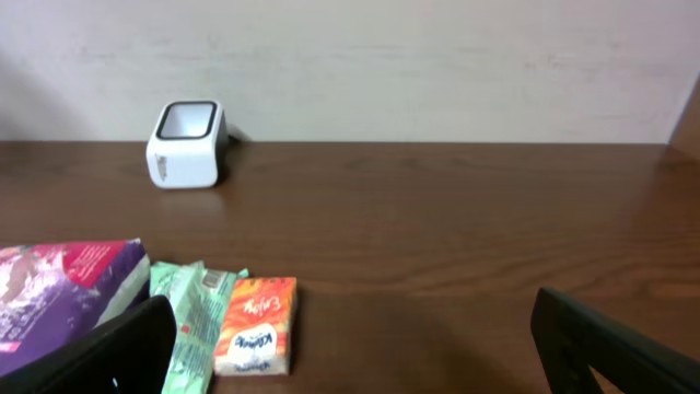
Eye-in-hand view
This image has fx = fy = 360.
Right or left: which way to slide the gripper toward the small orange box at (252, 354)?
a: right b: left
b
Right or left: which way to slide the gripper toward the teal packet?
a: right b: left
b
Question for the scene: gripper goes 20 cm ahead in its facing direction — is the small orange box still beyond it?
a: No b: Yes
a
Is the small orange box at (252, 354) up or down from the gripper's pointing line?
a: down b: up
a
